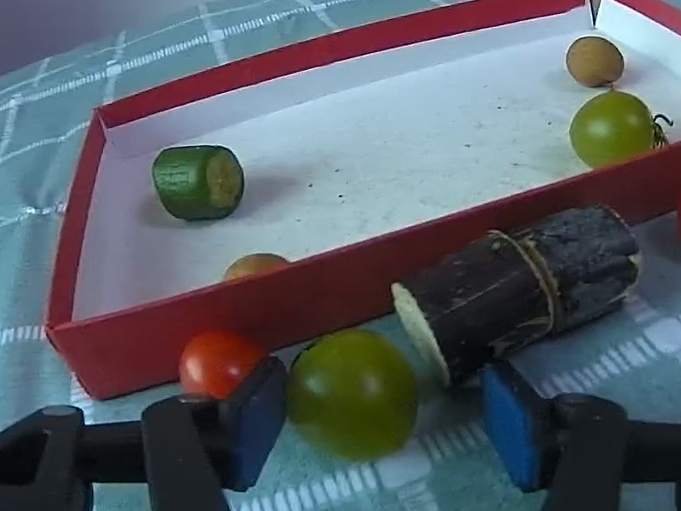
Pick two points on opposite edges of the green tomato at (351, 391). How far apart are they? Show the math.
Real span ≈ 3.3 cm
Endpoints: (351, 330), (351, 459)
Span in the image = 459 - 330 = 129 px
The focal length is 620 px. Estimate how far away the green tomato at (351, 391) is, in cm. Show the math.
Depth = focal length * real span / span in the image = 620 * 3.3 / 129 = 15.9 cm
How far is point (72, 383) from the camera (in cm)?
19.3
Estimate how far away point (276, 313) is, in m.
0.183
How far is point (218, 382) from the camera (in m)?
0.161
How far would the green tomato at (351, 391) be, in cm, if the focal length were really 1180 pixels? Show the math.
Depth = focal length * real span / span in the image = 1180 * 3.3 / 129 = 30.2 cm
